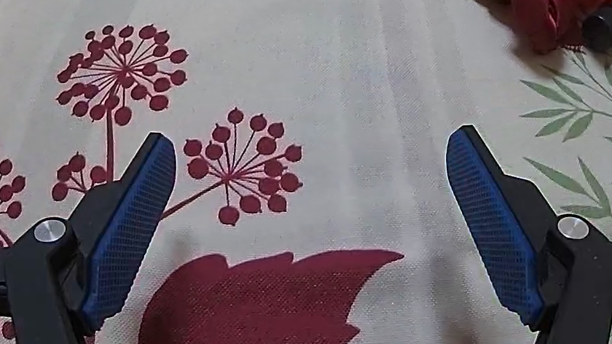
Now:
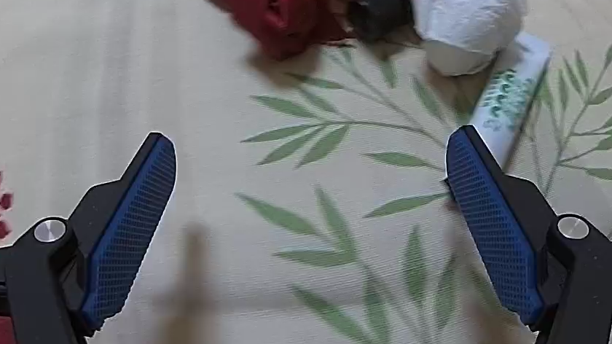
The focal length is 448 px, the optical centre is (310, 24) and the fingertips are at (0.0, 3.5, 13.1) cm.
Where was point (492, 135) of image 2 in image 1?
out of view
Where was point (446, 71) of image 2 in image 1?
out of view
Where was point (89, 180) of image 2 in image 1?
[394, 140]
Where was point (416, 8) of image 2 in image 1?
out of view
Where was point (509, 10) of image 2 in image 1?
out of view
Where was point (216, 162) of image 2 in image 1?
[505, 131]
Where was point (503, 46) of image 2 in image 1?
out of view
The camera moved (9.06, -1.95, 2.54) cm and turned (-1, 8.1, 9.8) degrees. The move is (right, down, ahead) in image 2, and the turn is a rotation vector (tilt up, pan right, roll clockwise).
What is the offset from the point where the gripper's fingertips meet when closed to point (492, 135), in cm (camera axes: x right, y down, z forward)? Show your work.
In image 1: out of view, so can't triangulate
Depth by eye ≈ 13.6 cm
Right of the camera ≈ 6.0 cm
Down from the camera ≈ 3.7 cm
From the fingertips = (right, down, depth) - fingertips = (6.0, 3.7, 13.6) - (0.0, 3.5, 13.1) = (6.0, 0.2, 0.5) cm
Between the fingers? no
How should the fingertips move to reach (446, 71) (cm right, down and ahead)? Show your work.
In image 1: out of view, so can't triangulate
Depth by eye ≈ 16.6 cm
Right of the camera ≈ 5.3 cm
Down from the camera ≈ 1.8 cm
From the fingertips = (right, down, depth) - fingertips = (5.3, 1.8, 16.6) - (0.0, 3.5, 13.1) = (5.3, -1.7, 3.5) cm
Between the fingers? no
